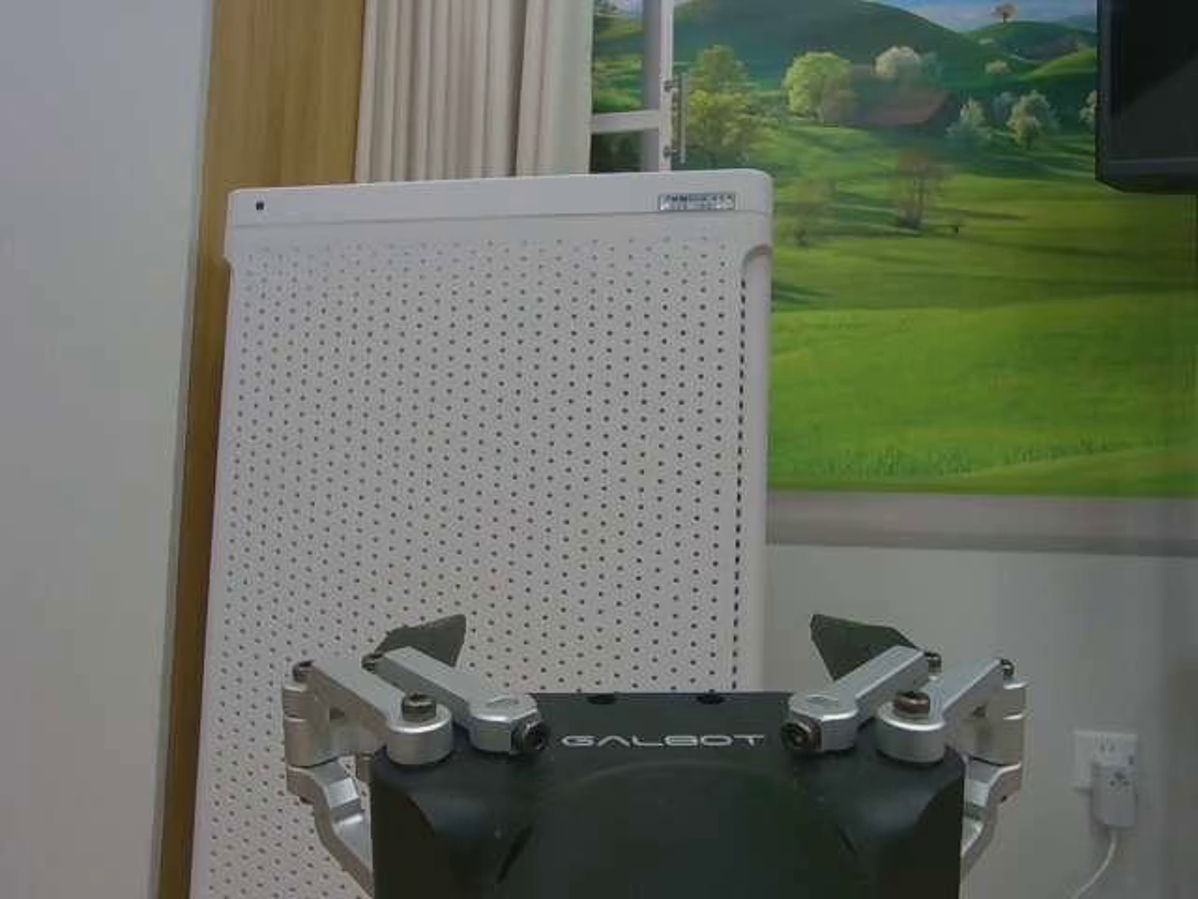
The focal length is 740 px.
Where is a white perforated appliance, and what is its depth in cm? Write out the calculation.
Pixel: (493, 407)
Endpoints: (215, 529), (762, 541)
Span in the image = √((762 - 215)² + (541 - 529)²) = 547 px
Real span ≈ 53.7 cm
Distance = focal length × real span / span in the image = 740 × 53.7 / 547 = 72.6 cm
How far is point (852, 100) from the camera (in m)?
1.17
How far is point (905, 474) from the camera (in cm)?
112.9
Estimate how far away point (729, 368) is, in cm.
66.3
